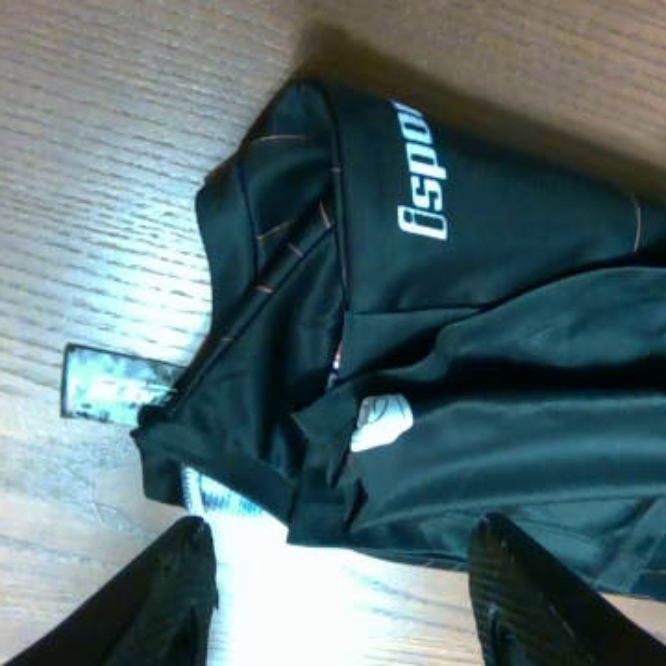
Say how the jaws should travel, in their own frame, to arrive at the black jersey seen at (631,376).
right: 10.0 cm, down: 3.2 cm, forward: 10.9 cm
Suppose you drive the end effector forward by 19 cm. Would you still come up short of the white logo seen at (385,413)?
no
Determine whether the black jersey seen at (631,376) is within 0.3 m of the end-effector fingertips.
yes
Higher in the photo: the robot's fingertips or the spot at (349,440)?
the spot at (349,440)
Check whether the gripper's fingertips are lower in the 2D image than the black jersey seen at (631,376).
yes
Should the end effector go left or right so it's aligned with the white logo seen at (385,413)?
right
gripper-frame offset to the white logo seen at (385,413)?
right: 1.4 cm, down: 3.7 cm, forward: 9.3 cm
